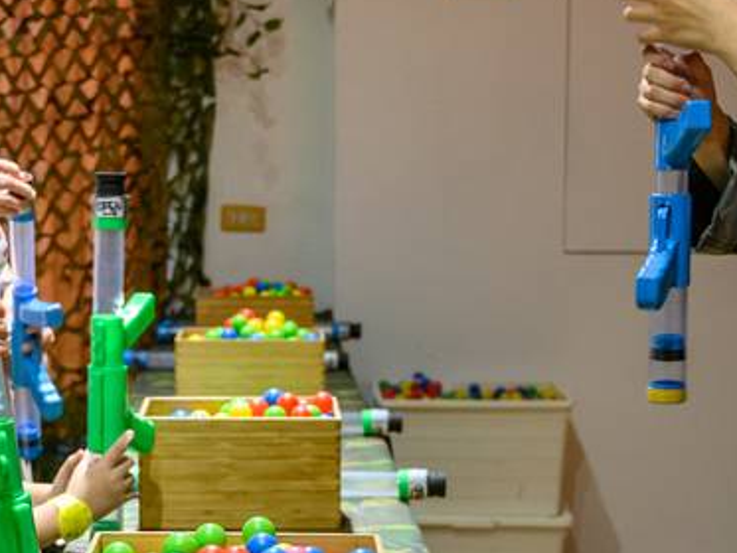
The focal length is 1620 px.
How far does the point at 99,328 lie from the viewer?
2.17 metres

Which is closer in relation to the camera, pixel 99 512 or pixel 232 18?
pixel 99 512

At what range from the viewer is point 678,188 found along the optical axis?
192 cm

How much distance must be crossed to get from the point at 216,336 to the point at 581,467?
1.93m

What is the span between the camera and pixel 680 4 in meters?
1.74

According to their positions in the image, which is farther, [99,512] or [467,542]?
[467,542]

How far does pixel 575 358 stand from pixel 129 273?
135cm

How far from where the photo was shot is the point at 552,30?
475 centimetres

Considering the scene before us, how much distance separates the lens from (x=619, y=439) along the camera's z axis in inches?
192

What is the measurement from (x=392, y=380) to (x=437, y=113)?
2.63 ft

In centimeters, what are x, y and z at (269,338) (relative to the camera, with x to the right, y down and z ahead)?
(-19, 12, 316)

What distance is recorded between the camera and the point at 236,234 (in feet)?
16.3

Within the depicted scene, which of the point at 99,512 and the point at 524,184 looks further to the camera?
the point at 524,184

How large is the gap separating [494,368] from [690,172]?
114 inches

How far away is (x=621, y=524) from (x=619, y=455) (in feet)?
0.68

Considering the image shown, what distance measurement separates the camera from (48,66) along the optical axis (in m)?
4.62

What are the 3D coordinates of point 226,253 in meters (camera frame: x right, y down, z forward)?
(-0.44, -0.07, 4.99)

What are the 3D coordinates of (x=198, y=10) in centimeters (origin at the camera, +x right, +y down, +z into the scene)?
(-51, -79, 483)

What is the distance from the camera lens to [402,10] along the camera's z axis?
475 cm

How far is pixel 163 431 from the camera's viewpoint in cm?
211

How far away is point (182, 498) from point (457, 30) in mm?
2860
